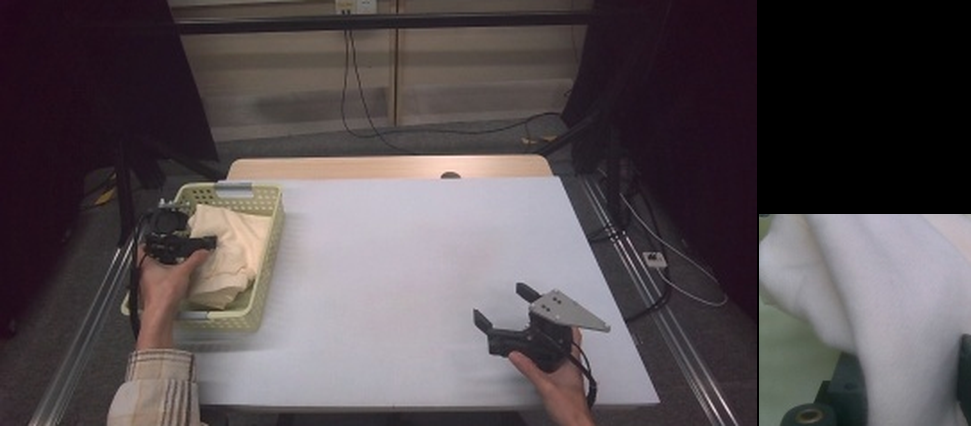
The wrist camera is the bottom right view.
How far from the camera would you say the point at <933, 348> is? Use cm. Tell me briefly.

The depth of the point at <933, 348> is 9.2 cm.

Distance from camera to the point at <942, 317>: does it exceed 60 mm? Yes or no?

yes

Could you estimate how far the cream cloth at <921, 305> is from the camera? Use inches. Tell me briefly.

The z-distance from the camera to the cream cloth at <921, 305> is 3.8 in.

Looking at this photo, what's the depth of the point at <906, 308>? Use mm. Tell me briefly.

The depth of the point at <906, 308> is 94 mm.

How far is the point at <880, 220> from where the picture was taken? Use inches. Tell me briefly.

The z-distance from the camera to the point at <880, 220> is 5.1 in.

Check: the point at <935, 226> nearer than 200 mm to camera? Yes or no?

yes

